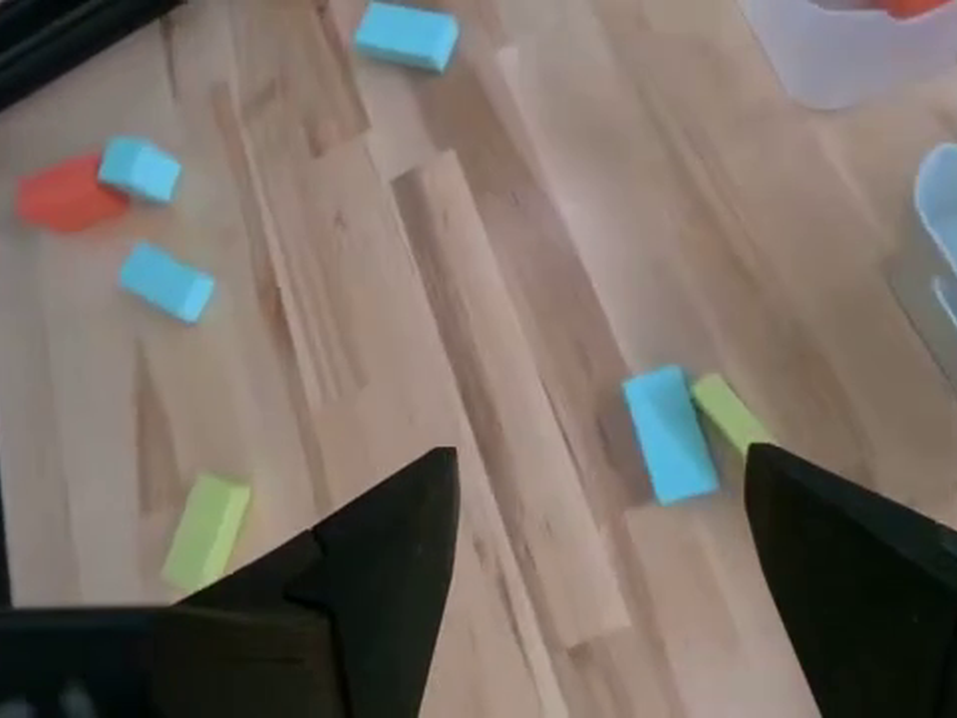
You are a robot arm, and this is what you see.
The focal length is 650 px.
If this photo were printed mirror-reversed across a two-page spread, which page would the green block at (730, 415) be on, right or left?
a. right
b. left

b.

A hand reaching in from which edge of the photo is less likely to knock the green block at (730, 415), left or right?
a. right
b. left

b.

